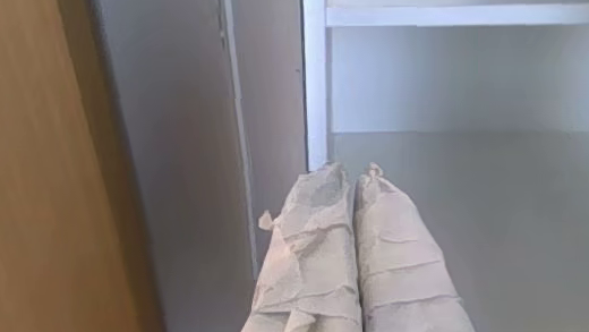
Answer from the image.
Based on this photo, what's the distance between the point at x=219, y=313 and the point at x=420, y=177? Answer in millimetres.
516 millimetres.
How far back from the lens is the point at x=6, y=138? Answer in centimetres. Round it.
45 centimetres.
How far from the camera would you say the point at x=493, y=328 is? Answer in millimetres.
908 millimetres.
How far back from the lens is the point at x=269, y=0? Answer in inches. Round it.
21 inches.
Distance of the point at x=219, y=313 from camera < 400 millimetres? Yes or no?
No.
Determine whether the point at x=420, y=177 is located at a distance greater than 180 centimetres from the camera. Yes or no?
No.
